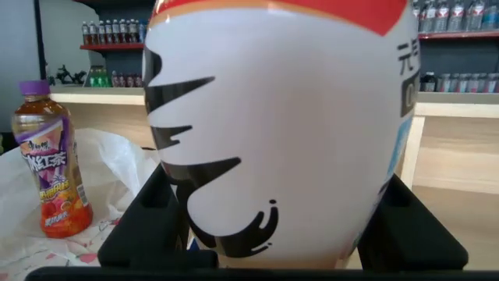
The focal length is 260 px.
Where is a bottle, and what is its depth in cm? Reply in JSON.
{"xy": [42, 124], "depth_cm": 31.9}
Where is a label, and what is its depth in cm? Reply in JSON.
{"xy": [45, 151], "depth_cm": 32.5}
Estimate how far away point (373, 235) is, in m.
0.08
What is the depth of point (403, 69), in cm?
5.6
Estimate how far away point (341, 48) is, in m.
0.05
